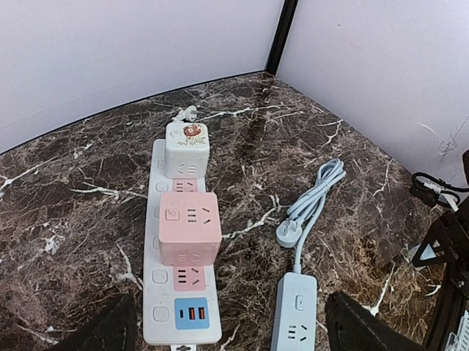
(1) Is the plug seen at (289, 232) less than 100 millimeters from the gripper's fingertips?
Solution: nope
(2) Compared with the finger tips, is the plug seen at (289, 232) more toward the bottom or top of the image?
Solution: top
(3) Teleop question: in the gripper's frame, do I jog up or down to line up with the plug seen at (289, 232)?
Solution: down
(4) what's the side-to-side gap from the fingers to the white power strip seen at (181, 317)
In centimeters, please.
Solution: 5.0 centimeters to the left
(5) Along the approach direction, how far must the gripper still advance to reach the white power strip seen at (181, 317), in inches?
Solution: 3.3 inches
